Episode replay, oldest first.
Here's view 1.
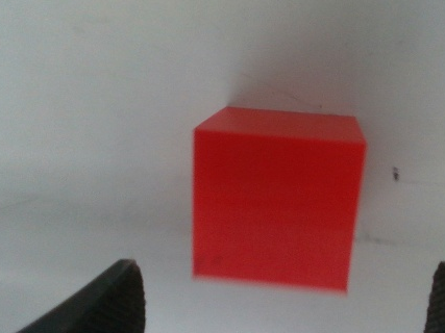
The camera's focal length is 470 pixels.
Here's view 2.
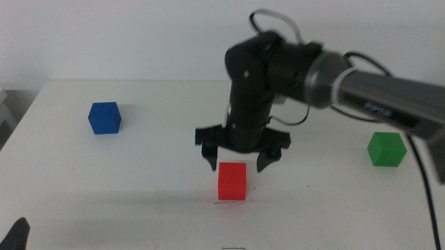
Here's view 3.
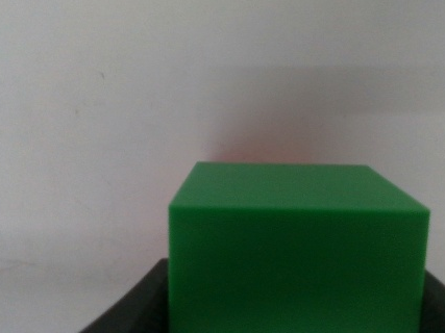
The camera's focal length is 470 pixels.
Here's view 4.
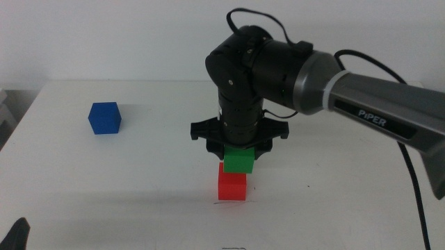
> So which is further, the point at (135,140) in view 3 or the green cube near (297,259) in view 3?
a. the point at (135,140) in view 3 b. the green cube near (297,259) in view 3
a.
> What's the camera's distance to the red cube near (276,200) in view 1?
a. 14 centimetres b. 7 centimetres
a.
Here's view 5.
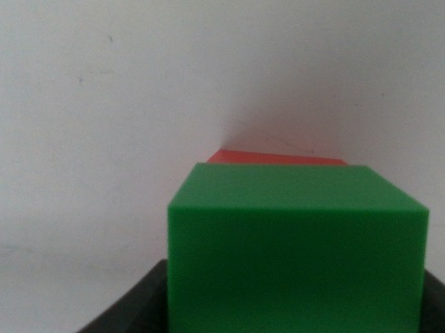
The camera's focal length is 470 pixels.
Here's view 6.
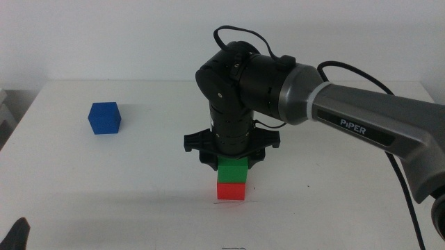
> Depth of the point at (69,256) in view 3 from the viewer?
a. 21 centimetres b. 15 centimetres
a.
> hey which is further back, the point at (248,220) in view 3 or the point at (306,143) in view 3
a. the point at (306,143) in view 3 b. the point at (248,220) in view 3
a.
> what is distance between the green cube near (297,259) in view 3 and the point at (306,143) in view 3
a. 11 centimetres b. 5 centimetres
a.
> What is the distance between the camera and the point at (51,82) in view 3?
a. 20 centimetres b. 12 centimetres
a.
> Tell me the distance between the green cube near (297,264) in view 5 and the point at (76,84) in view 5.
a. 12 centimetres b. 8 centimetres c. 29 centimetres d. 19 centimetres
a.
